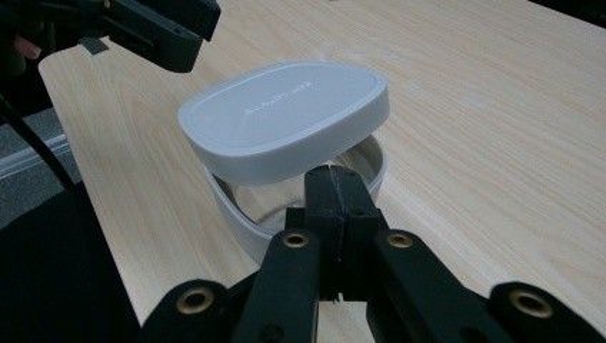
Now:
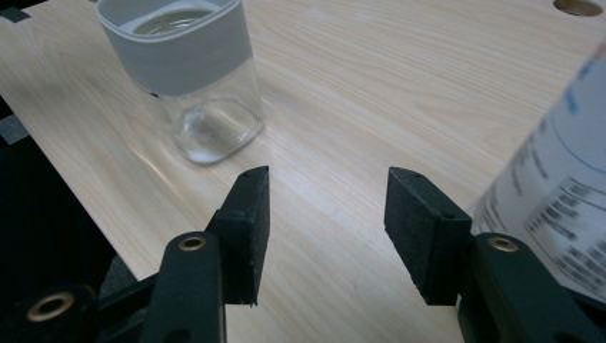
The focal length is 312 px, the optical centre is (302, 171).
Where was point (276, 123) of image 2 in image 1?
hidden
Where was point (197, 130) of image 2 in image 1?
hidden
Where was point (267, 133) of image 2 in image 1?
hidden
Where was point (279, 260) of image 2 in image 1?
out of view
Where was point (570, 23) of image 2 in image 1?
out of view
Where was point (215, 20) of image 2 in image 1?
hidden
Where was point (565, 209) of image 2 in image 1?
out of view
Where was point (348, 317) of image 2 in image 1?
out of view
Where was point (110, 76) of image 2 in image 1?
[183, 143]
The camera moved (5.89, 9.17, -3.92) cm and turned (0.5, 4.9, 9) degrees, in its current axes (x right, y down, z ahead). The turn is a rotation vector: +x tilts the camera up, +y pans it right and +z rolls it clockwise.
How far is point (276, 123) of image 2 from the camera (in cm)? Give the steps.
Match in image 1: hidden, so can't triangulate
Depth by eye ~ 26.0 cm
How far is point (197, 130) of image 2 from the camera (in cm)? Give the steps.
Match in image 1: hidden, so can't triangulate
Depth by eye ~ 25.4 cm
